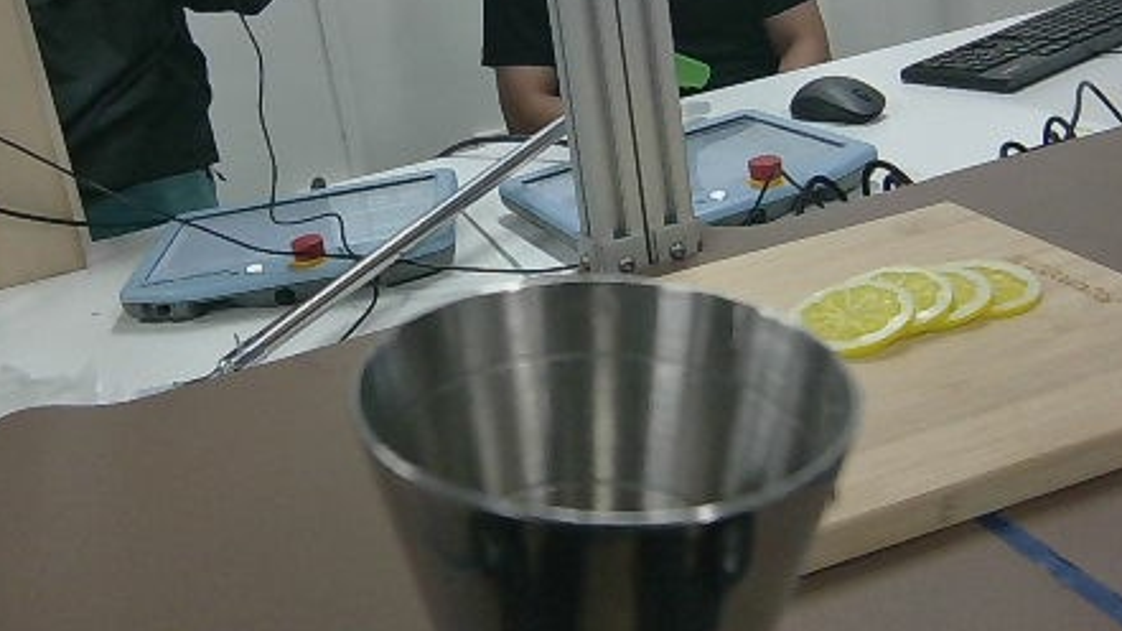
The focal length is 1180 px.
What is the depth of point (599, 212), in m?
0.665
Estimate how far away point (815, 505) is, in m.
0.147
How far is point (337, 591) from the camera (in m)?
0.447
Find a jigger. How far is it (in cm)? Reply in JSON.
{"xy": [586, 538], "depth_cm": 13.9}
